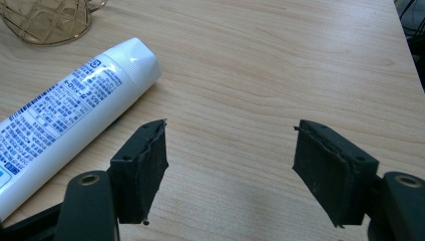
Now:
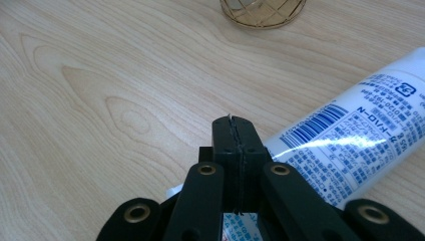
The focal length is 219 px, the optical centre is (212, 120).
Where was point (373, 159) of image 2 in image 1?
[69, 112]
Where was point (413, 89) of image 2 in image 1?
[99, 62]
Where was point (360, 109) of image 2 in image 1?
[65, 81]
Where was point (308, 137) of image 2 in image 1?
[25, 108]
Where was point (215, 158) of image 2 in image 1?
on the gripper
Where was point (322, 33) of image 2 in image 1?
[101, 44]
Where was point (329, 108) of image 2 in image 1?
[51, 87]
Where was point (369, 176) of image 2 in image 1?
[69, 125]
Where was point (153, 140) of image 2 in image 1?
out of view
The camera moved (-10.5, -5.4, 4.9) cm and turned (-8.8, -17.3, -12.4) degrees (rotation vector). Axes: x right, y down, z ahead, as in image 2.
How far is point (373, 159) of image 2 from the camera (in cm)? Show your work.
Match in image 1: (69, 112)
Lens distortion: small
Corrected for the turn = (69, 112) rotated by (8.8, 17.3, 12.4) degrees = (155, 60)
Parallax in x = 155 − 373 = -218 px
Pixels from centre = 155 − 212 = -57 px
Depth = (focal length × move right − pixels from centre × move ahead) / parallax = (219 × (-10.5) − (-57) × 4.9) / (-218) = (-2299.5 − (-279.3)) / (-218) = -2020.2 / (-218) = 9.3 cm
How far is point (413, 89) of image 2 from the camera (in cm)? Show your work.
Match in image 1: (99, 62)
Lens distortion: small
Corrected for the turn = (99, 62) rotated by (8.8, 17.3, 12.4) degrees = (187, 16)
Parallax in x = 187 − 413 = -226 px
Pixels from centre = 187 − 212 = -25 px
Depth = (focal length × move right − pixels from centre × move ahead) / parallax = (219 × (-10.5) − (-25) × 4.9) / (-226) = (-2299.5 − (-122.5)) / (-226) = -2177 / (-226) = 9.6 cm
